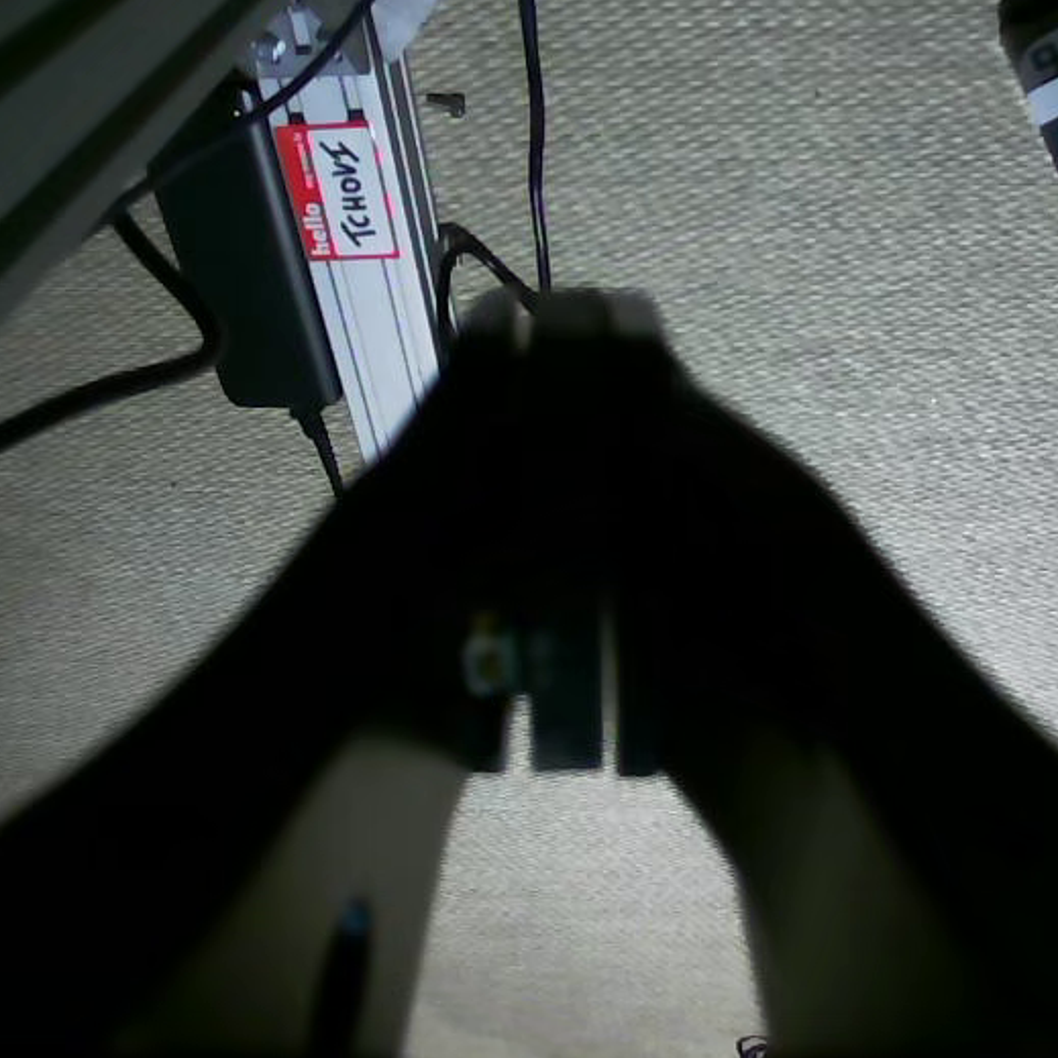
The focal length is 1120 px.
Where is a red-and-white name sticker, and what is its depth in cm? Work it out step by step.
Position in the image: (329, 151)
Opposite edges: (325, 125), (352, 258)
Span in the image = √((352 − 325)² + (258 − 125)²) = 136 px
Physical span ≈ 6.6 cm
Distance from the camera = focal length × physical span / span in the image = 1120 × 6.6 / 136 = 54.4 cm
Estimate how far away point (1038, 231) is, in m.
0.60
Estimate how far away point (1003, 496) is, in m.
0.71
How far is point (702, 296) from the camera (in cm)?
63.6
